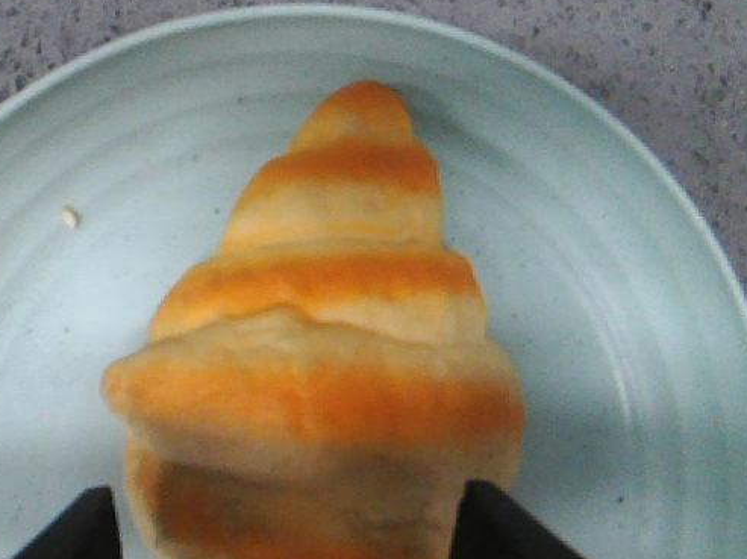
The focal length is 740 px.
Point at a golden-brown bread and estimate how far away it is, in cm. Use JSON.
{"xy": [317, 393], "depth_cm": 12.6}
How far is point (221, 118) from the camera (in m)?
0.17
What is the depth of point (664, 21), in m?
0.20
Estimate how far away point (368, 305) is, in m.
0.14
